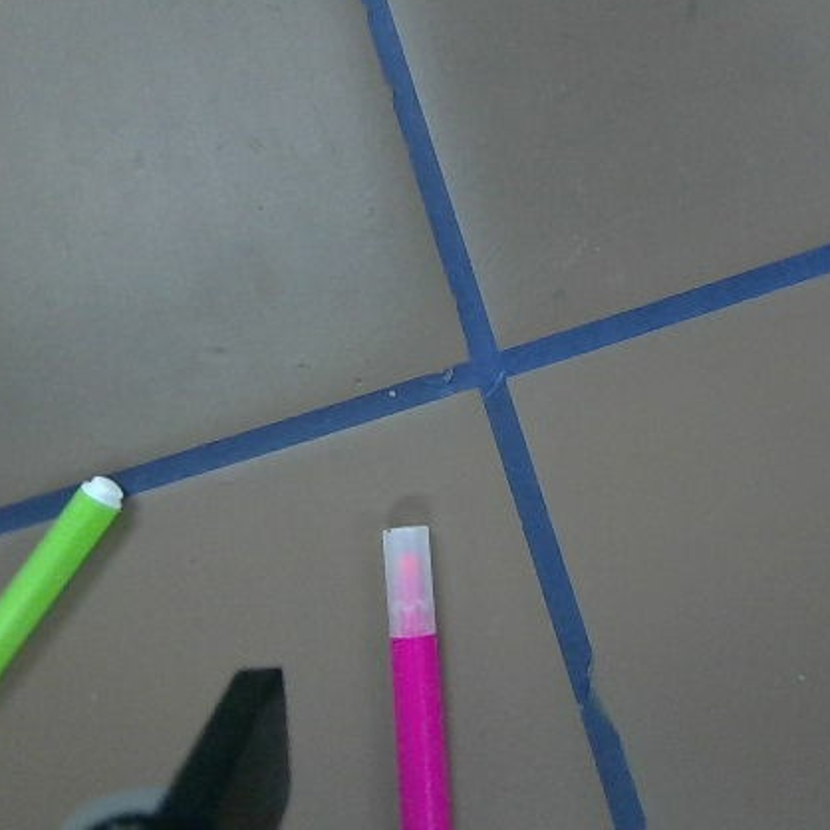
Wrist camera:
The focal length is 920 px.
Operator: The purple pen left of the gripper?
A) Yes
B) No
Robot: A)
Operator: distance camera the purple pen
A) 524 millimetres
B) 882 millimetres
C) 311 millimetres
Robot: C)
